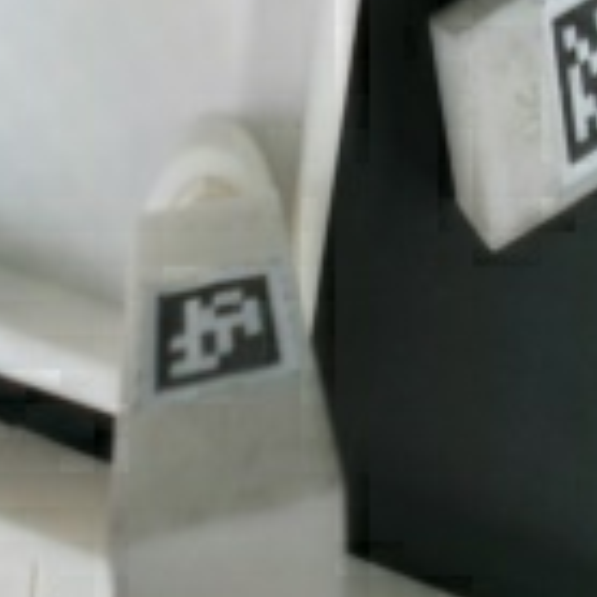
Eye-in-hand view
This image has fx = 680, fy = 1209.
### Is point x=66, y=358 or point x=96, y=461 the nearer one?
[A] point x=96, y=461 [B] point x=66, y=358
[B]

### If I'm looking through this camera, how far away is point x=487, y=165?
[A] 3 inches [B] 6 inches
[B]

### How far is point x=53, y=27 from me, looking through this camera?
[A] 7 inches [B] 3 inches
[A]

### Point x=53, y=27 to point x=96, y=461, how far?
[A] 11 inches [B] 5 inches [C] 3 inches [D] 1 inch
[C]

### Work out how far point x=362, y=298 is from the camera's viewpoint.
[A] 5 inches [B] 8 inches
[B]

